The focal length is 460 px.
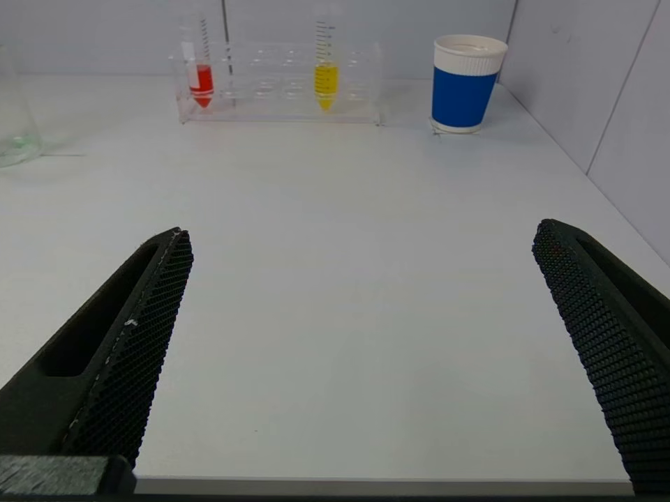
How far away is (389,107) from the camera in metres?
0.587

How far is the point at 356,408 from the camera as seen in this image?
242 millimetres

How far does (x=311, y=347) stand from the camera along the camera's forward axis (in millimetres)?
275

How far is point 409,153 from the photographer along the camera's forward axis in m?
0.487

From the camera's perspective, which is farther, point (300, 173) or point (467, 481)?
point (300, 173)

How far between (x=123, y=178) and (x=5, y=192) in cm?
10.2

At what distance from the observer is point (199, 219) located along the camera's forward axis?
1.248ft

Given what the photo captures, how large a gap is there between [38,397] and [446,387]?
22.1 centimetres

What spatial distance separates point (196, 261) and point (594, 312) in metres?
0.288

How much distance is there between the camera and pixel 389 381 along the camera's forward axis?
256 millimetres

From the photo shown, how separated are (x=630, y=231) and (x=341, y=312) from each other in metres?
0.265

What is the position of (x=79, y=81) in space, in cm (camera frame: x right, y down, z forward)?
(-37.0, -24.5, 65.0)

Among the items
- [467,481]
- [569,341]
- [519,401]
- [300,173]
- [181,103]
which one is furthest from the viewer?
[181,103]

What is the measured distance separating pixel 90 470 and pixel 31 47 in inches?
30.92

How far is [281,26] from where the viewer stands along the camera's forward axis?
63.5 centimetres

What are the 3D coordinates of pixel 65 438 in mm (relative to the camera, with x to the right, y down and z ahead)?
(-41, 29, 67)

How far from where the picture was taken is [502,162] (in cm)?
47.4

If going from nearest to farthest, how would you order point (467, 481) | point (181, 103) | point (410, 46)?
point (467, 481) → point (181, 103) → point (410, 46)

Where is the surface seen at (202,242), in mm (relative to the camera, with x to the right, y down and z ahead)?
(-104, -7, 356)

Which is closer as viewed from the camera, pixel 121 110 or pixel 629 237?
pixel 629 237

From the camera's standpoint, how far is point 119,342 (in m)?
0.083

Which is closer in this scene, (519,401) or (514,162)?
(519,401)

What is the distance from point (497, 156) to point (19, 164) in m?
0.492
